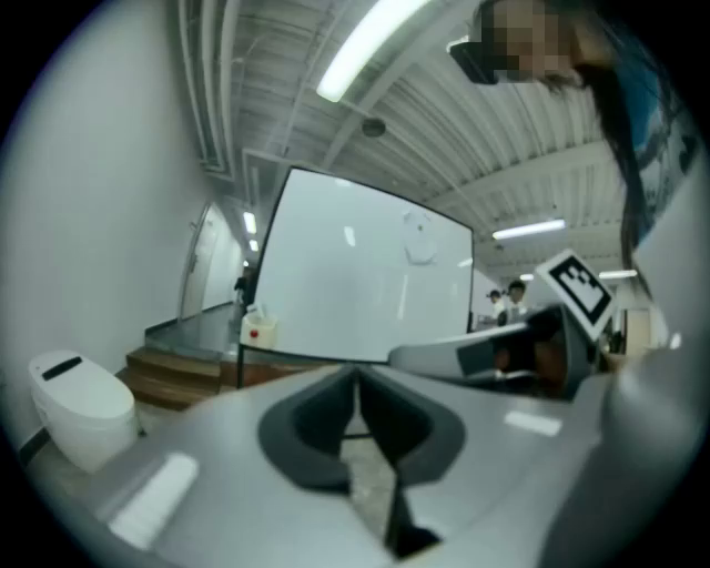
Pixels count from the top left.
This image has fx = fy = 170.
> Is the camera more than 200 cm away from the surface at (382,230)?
nope
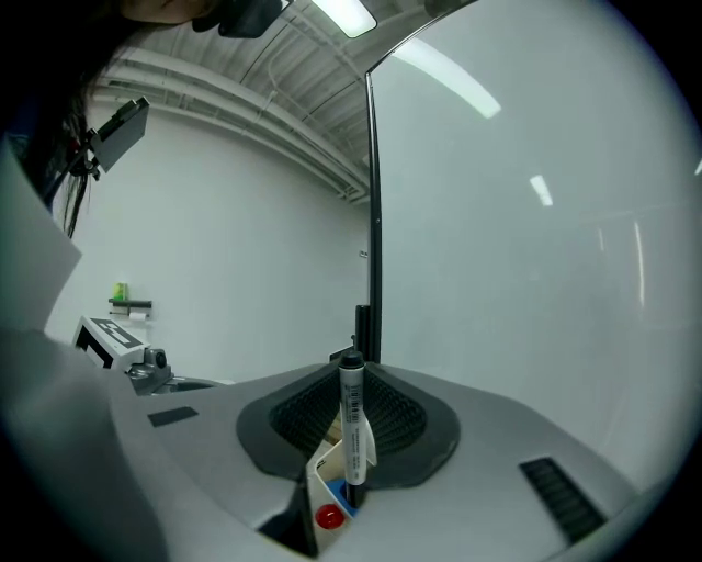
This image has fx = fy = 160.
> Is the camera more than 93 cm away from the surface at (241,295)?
yep
